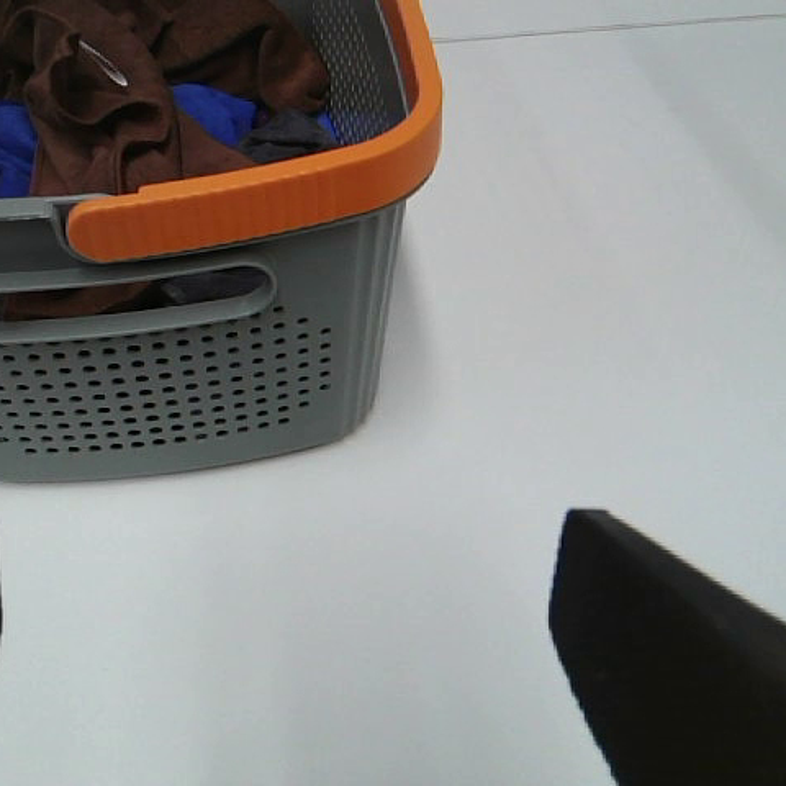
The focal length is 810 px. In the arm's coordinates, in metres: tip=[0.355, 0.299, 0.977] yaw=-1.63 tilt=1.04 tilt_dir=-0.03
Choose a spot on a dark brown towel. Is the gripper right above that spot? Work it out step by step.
Dark brown towel: pixel (123, 99)
Spot straight below the gripper: below the picture
Error right in the picture ≈ -0.087 m
Error up in the picture ≈ 0.336 m
Picture right, in the arm's axes = (cos(yaw), sin(yaw)) = (cos(-1.63), sin(-1.63)) = (-0.059, -0.998)
Picture up, in the arm's axes = (-sin(yaw), cos(yaw)) = (0.998, -0.059)
Move = error right × picture right + error up × picture up = -0.087 × (-0.059, -0.998) + 0.336 × (0.998, -0.059) = (0.340, 0.067) m
Goal = tip + move = (0.355, 0.299) + (0.340, 0.067) = (0.695, 0.366) m
Distance to move = √(0.340² + 0.067²) = 0.347 m
Lined up (within 0.02 m)? 0.347 ≥ 0.02, so no
